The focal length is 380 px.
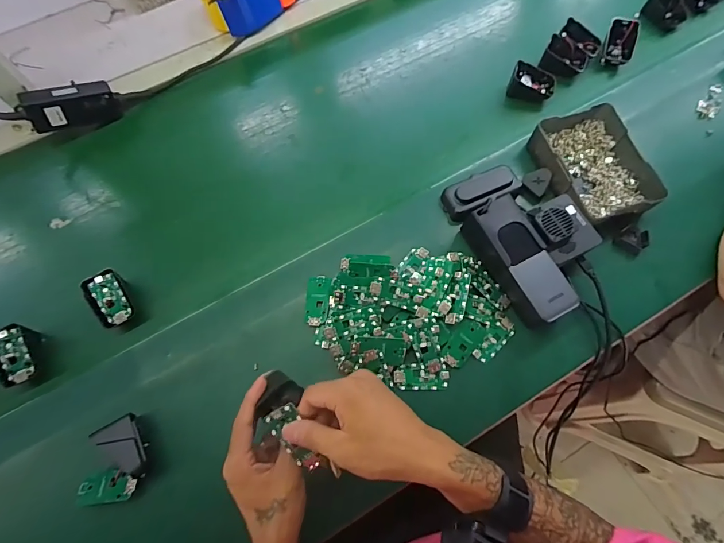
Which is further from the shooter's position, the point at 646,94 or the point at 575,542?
the point at 646,94

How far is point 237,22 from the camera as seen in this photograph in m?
0.66

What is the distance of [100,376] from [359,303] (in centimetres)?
33.0

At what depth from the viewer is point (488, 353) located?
464mm

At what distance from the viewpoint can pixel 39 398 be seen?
46.0cm

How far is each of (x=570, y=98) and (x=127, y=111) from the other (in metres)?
0.71

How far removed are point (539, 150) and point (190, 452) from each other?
1.962ft

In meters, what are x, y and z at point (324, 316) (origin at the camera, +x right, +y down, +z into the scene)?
(-0.046, 0.056, 0.473)

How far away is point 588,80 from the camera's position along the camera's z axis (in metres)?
0.62

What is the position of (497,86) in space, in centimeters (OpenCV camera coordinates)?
(22.0, -30.0, 61.9)

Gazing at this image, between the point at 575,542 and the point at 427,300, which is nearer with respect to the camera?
the point at 575,542

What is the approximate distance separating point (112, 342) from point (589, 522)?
0.54 metres

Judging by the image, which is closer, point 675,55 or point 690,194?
point 690,194

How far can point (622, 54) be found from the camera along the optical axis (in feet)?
2.01

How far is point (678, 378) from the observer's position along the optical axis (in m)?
0.63

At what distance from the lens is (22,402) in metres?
0.46

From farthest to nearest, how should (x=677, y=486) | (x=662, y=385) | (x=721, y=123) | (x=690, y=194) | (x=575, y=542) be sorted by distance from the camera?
(x=677, y=486)
(x=662, y=385)
(x=721, y=123)
(x=690, y=194)
(x=575, y=542)

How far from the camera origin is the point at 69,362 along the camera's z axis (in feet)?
1.56

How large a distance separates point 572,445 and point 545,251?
893 mm

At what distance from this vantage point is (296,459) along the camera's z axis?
1.145ft

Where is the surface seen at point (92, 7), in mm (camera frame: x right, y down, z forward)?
(-487, -476, 691)

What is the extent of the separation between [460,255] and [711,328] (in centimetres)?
41.0

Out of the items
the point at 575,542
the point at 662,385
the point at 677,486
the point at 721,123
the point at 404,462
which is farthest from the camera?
the point at 677,486
